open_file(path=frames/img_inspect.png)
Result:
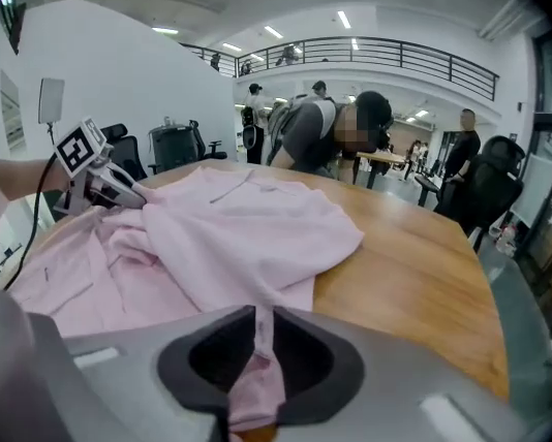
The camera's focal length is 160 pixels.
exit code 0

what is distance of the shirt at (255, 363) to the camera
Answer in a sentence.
The distance between the lens and the shirt at (255, 363) is 3.6 inches.
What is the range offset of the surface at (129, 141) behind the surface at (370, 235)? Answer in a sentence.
The difference in camera distance, the surface at (129, 141) minus the surface at (370, 235), is 40.9 inches.
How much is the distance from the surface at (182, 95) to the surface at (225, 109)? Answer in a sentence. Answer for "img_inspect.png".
The direct distance between the surface at (182, 95) and the surface at (225, 109) works out to 46.3 inches.
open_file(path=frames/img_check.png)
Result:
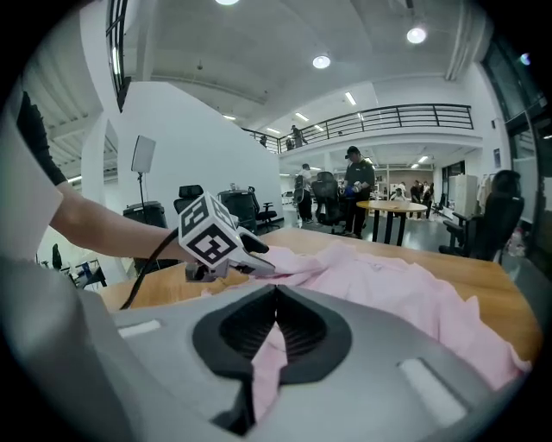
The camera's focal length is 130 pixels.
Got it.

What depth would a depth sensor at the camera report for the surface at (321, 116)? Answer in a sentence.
The surface at (321, 116) sits 237.1 inches from the camera.
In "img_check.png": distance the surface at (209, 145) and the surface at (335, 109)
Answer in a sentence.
A straight line from the surface at (209, 145) to the surface at (335, 109) would be 268.0 inches long.
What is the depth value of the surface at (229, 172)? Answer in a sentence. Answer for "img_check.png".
The surface at (229, 172) has a depth from the camera of 107.2 inches.
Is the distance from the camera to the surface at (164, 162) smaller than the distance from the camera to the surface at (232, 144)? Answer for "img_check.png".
Yes.
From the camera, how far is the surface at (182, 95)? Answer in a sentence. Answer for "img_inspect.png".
Relative to the camera, the surface at (182, 95) sits at a depth of 83.6 inches.
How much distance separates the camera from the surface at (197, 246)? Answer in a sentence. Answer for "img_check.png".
The estimated depth of the surface at (197, 246) from the camera is 6.1 inches.
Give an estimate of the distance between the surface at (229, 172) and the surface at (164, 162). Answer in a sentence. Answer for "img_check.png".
The segment joining the surface at (229, 172) and the surface at (164, 162) has a length of 52.5 inches.
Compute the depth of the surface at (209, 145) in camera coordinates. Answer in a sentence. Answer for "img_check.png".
The scene depth at the surface at (209, 145) is 91.8 inches.
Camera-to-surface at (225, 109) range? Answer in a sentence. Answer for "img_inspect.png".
The z-distance from the camera to the surface at (225, 109) is 123.5 inches.
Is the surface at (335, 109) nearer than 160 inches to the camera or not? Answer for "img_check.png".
No.
